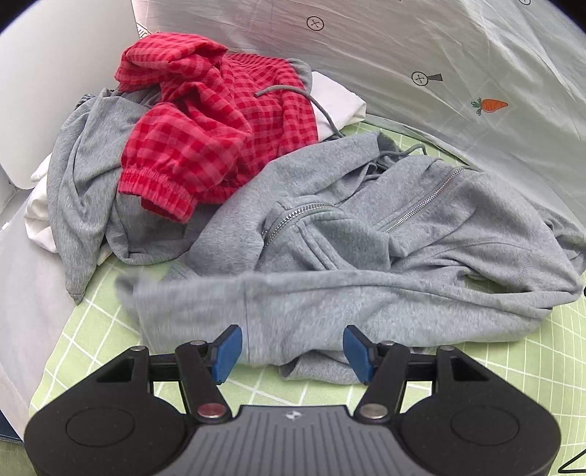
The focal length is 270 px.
How much more remote from the camera is the grey zip hoodie at pixel (403,256) than point (295,331)?

0.059 m

what depth is point (185,386) at

0.070 m

Tell me how far into the scene the red checked garment at pixel (220,121) sits, measured from the camera.

0.195 m

Depth to point (319,394), please.

0.212 m

is point (208,397) behind point (326,165) depth-wise
(Y/N)

N

Give me the depth of point (113,287).

0.239 m

What's the range from the camera to point (229,394)?

0.206 m

